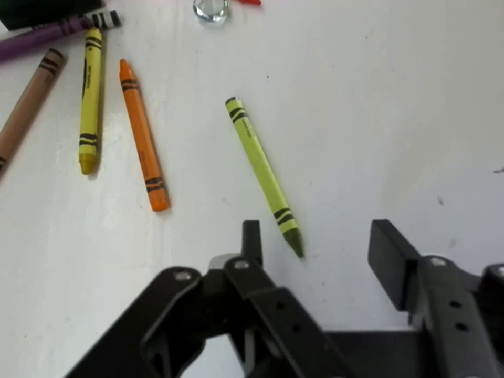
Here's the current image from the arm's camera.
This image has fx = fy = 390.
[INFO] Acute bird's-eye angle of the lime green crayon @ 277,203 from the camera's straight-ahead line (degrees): 24
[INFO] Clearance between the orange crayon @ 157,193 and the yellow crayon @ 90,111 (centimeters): 1
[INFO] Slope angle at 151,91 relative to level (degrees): 0
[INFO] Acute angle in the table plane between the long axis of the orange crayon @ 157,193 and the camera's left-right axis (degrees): 73
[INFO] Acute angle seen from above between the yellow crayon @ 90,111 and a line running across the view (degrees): 86
